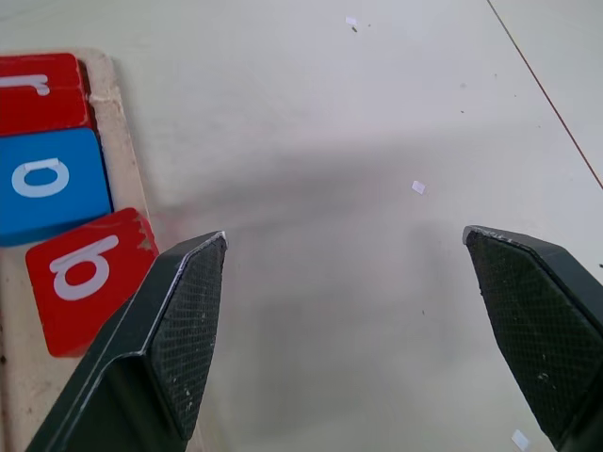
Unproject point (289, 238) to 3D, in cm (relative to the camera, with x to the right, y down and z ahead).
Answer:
(-0.2, 0.5, 12.9)

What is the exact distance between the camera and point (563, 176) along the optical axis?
0.17m

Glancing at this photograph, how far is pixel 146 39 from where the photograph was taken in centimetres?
15.3

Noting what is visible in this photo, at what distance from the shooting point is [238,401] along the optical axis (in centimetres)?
10.2

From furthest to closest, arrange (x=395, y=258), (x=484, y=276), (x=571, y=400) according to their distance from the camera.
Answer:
1. (x=395, y=258)
2. (x=484, y=276)
3. (x=571, y=400)

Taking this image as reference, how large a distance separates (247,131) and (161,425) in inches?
4.25

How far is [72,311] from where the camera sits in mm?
94

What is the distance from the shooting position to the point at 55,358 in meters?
0.10

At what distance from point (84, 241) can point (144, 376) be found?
6.0 cm

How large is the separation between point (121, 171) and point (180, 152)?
0.071 feet

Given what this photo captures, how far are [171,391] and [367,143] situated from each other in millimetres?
121

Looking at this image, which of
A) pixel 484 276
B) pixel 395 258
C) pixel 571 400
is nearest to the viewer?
pixel 571 400

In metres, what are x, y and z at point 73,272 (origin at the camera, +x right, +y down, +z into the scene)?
(-0.059, 0.013, 0.098)

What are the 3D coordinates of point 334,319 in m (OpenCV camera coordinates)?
(0.012, 0.030, 0.119)

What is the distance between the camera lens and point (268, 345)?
110 millimetres

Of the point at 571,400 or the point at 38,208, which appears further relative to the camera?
the point at 38,208

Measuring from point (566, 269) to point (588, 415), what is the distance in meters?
0.02

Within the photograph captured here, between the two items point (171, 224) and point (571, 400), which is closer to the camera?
point (571, 400)

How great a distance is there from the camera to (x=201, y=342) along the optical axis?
77 millimetres

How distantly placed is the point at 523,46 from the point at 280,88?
0.14m

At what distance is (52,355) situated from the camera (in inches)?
3.55

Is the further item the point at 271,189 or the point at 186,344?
the point at 271,189

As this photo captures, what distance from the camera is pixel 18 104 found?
0.379ft
